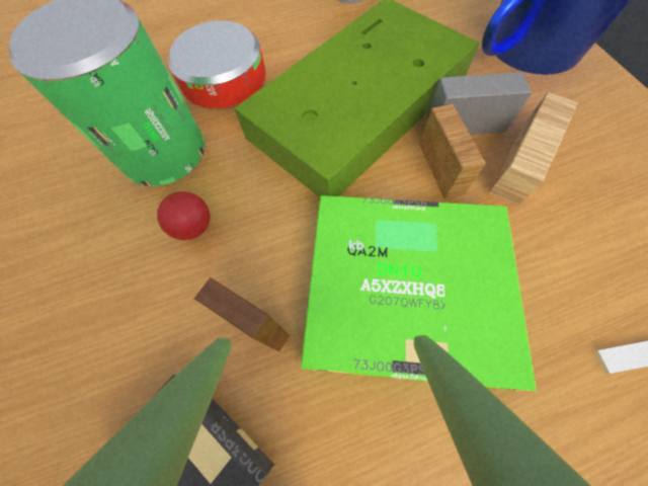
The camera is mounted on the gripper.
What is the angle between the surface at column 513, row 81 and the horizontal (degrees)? 0
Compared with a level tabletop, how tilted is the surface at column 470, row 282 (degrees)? 0
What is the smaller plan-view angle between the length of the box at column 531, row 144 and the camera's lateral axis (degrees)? 57
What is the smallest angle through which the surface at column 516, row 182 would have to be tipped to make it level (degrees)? 90
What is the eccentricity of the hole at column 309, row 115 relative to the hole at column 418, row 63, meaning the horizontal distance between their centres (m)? 0.11
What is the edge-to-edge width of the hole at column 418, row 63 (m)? 0.01
